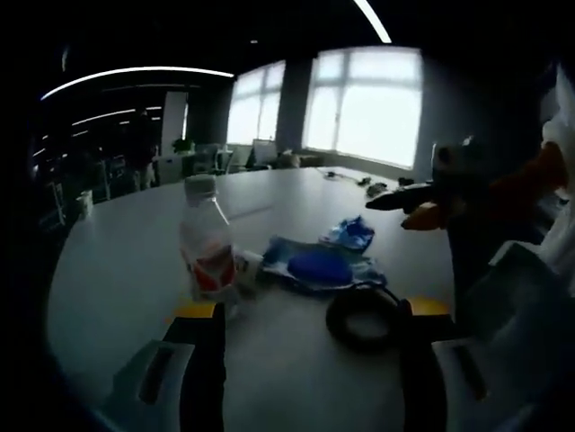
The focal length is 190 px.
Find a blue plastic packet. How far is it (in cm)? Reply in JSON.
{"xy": [348, 238], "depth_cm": 40.6}
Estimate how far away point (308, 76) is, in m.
2.443
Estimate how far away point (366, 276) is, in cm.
30.7
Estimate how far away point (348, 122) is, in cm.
236.1
